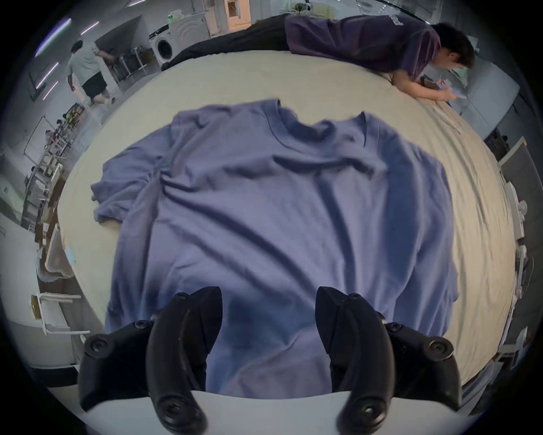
What's the z-distance of the point at [356, 147] from the camera?
[A] 12.5 cm
[B] 54.4 cm
[C] 33.3 cm
[D] 20.5 cm
D
I'm trying to tell which is farther from the camera, the point at [233, 270] or the point at [188, 184].
[A] the point at [233, 270]
[B] the point at [188, 184]
B
camera distance: the point at [200, 124] less than the point at [358, 275]?
[A] Yes
[B] No
B
I'd like to know the distance between the point at [200, 124] and the point at [188, 184].
[A] 12.5 cm
[B] 7.0 cm
A
Please compute the straight-line distance between the point at [402, 221] and the point at [253, 281].
[A] 45.3 cm
[B] 68.1 cm
[C] 30.2 cm
[D] 20.1 cm
D
What depth would a depth sensor at the camera report for the point at [402, 221]?
[A] 10.2 cm
[B] 16.5 cm
B
What distance separates the point at [253, 281] from the camera?
[A] 10.1 cm
[B] 24.9 cm
[C] 15.9 cm
[D] 6.5 cm
C
